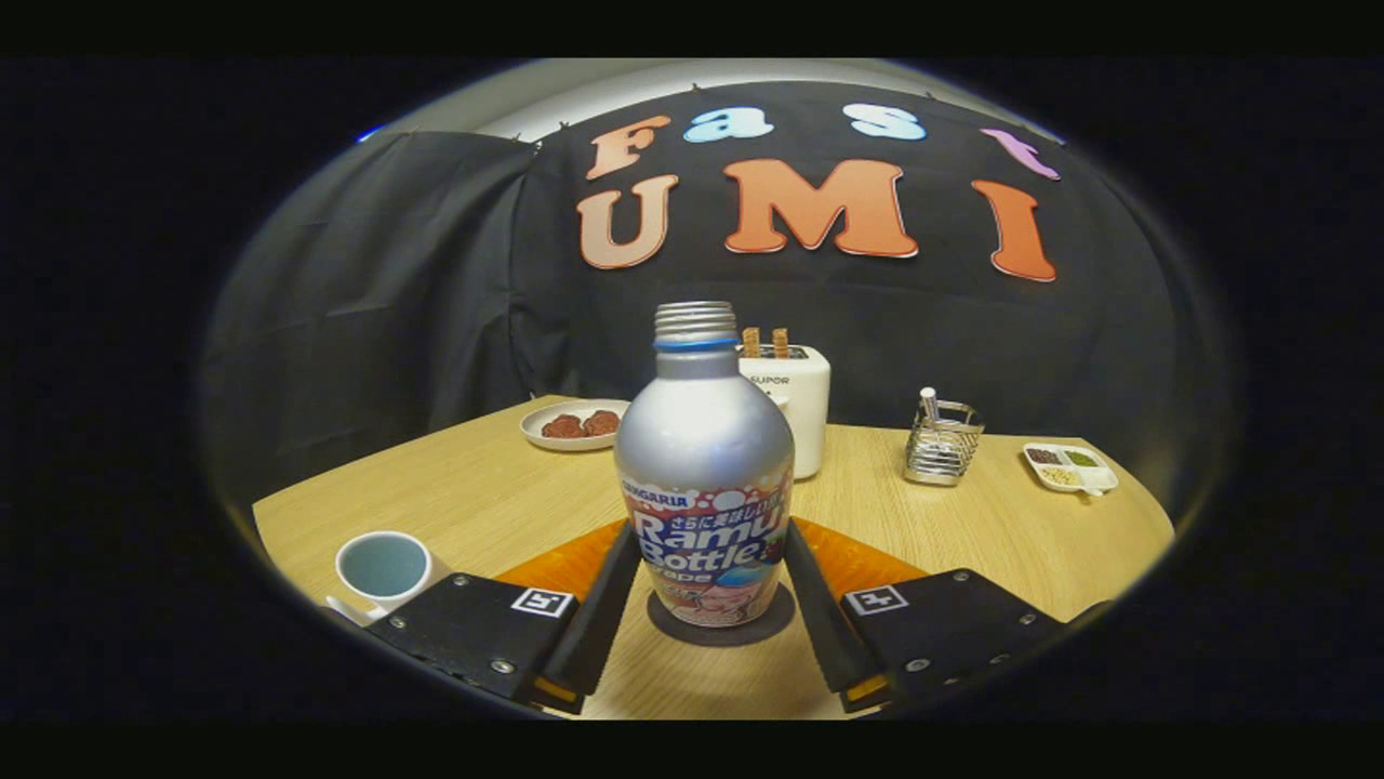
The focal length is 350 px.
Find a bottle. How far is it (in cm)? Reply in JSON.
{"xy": [705, 475], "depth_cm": 10.2}
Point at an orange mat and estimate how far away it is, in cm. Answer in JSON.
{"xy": [865, 562], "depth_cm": 10.2}
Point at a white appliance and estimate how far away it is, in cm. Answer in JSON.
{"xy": [795, 401], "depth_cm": 36.6}
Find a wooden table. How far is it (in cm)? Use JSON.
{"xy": [952, 531], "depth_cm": 26.2}
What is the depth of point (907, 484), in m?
0.36
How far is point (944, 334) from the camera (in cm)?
54.3
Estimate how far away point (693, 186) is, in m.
0.63
